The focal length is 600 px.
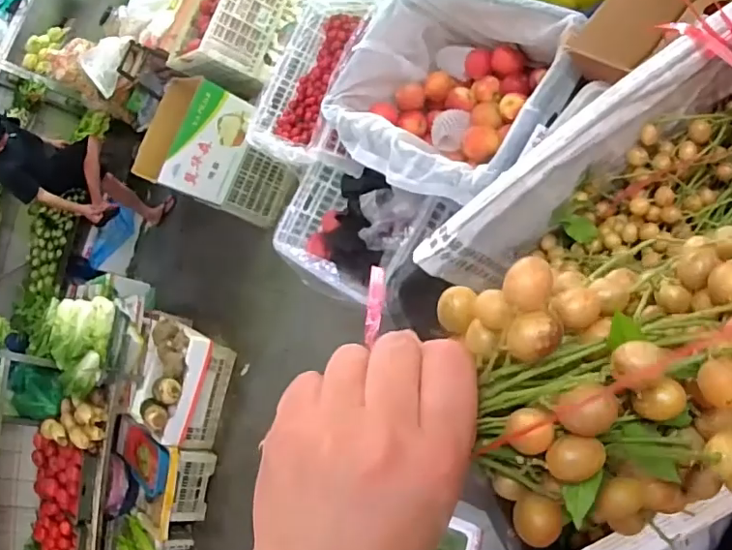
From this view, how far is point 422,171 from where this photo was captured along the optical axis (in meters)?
0.980

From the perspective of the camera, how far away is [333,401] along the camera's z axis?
23.3 centimetres

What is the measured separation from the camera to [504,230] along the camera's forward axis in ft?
1.878

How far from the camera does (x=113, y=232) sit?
3.830m

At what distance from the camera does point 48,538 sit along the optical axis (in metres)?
2.454

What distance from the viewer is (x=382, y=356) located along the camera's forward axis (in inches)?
9.60

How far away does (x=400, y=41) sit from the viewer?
3.992ft
